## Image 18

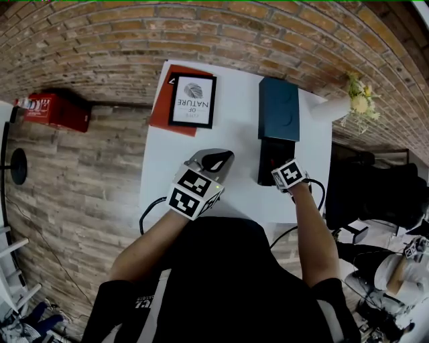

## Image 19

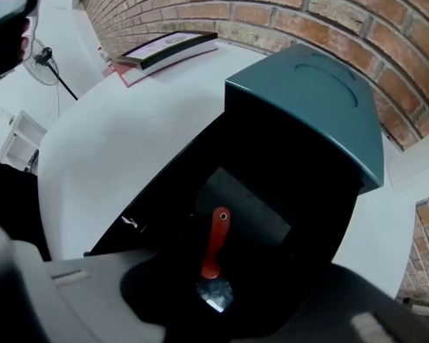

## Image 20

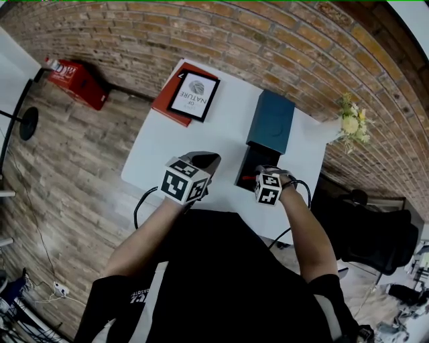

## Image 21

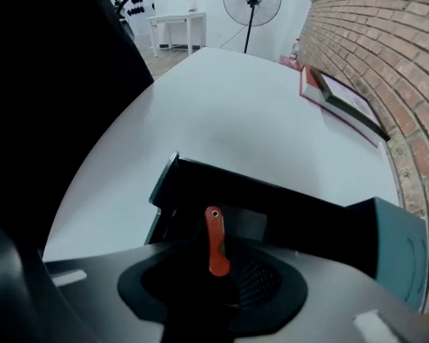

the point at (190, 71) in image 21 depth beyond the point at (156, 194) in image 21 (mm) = 151
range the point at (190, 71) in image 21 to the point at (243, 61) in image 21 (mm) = 155
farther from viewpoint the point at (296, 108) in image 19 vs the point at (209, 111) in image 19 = point at (209, 111) in image 19
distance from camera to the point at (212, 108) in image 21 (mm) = 189
